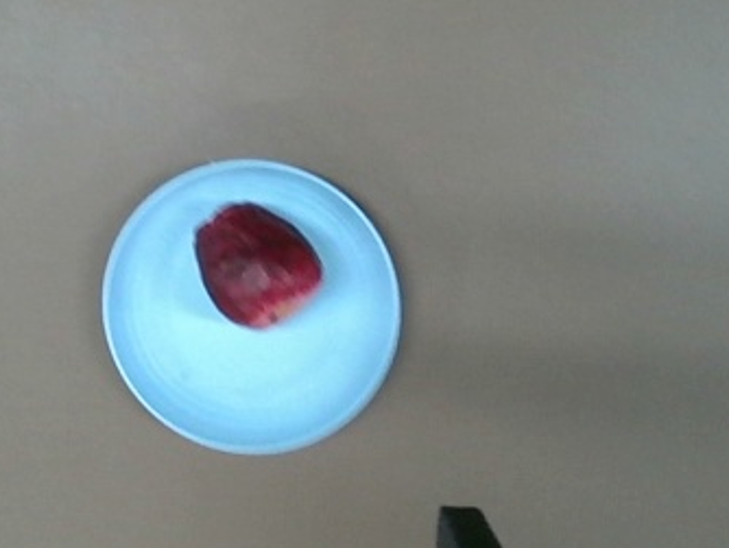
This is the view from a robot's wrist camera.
The blue plate @ (241,389) is roughly 0.20 m across.
The blue plate @ (241,389) has a depth from the camera of 0.59 m.
